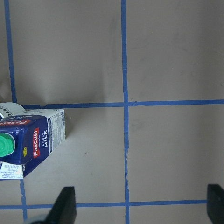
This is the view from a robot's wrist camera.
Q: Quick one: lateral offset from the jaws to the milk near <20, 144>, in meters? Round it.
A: 0.15m to the left
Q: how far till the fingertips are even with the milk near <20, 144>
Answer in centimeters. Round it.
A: about 13cm
